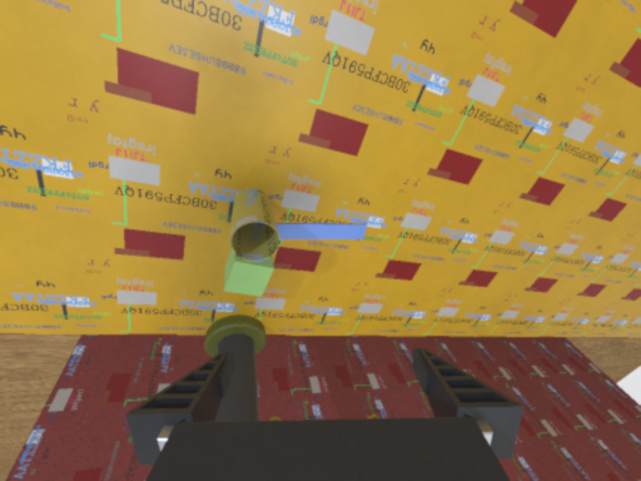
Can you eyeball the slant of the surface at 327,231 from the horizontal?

2°.

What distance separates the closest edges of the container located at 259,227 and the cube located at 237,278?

0.028m.

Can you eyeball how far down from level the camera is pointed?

53°.

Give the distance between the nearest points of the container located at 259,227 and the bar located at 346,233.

0.013m.

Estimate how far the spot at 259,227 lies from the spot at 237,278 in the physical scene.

0.065m.

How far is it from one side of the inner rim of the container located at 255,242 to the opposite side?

0.044m.

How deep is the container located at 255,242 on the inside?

0.073m.

